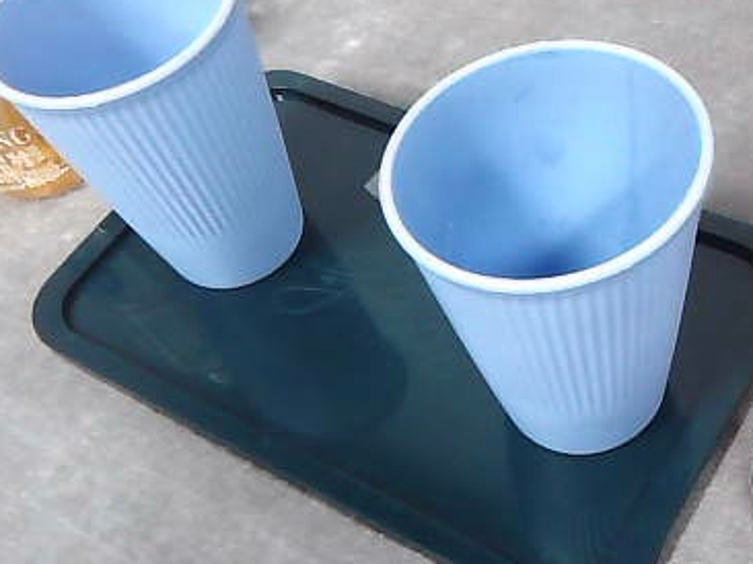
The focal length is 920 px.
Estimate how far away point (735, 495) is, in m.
0.298
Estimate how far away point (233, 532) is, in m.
0.318
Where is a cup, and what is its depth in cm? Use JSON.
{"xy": [118, 40], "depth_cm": 33.0}
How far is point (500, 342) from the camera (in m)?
0.242
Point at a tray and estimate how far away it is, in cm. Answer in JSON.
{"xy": [328, 369], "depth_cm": 34.1}
